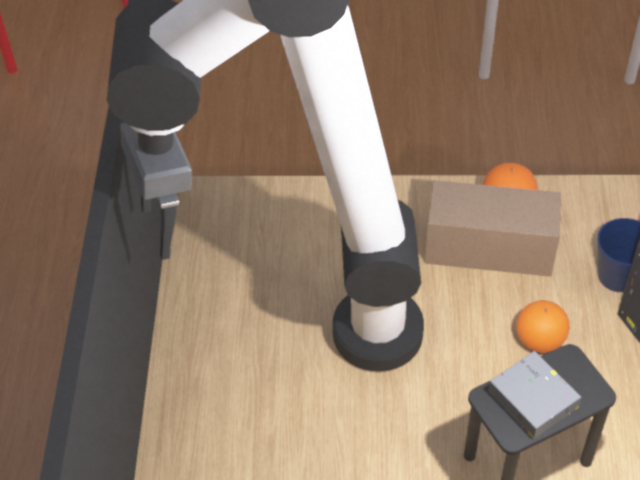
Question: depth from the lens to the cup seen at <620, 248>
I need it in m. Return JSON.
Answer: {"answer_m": 1.72}

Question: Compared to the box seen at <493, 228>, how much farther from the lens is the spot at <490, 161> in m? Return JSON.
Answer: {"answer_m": 1.25}

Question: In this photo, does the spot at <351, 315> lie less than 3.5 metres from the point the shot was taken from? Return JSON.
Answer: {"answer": true}

